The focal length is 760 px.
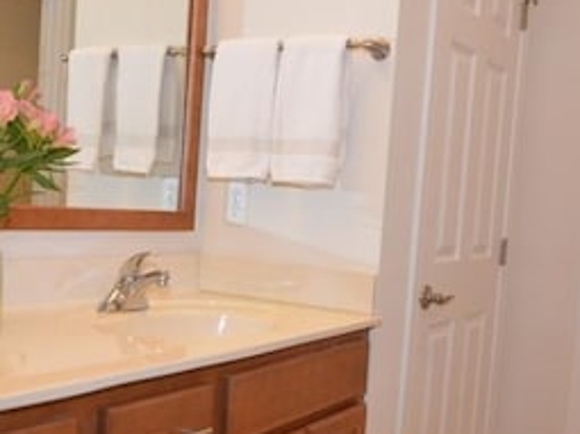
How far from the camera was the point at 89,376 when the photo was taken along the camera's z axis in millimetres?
1063

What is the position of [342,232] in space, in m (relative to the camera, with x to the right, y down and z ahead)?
(0.13, 0.04, 1.86)

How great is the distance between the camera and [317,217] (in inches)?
74.9

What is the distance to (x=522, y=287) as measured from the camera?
2.70 metres

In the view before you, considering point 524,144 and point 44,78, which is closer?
point 44,78

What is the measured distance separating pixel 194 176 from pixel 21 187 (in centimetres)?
64

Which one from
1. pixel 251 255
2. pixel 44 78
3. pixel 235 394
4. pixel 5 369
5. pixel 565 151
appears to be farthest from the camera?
pixel 565 151

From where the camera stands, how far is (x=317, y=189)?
189 cm

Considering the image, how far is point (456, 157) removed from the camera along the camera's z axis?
2174 millimetres

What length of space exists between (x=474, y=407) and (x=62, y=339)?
63.6 inches

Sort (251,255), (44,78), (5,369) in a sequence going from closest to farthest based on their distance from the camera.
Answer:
(5,369), (44,78), (251,255)

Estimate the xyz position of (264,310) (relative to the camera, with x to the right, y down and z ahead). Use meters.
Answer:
(-0.06, 0.23, 1.82)

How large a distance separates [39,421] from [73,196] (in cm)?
85

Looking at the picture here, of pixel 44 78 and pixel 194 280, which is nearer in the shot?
pixel 44 78

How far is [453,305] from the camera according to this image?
7.39 ft

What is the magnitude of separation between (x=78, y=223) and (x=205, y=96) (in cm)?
55

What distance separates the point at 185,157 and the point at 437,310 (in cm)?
82

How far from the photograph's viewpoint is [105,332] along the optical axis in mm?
1445

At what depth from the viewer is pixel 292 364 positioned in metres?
1.52

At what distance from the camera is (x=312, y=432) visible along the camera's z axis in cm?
159

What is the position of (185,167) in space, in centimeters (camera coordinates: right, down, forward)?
(-28, -13, 205)

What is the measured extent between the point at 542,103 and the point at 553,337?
0.82 m

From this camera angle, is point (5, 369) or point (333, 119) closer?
point (5, 369)
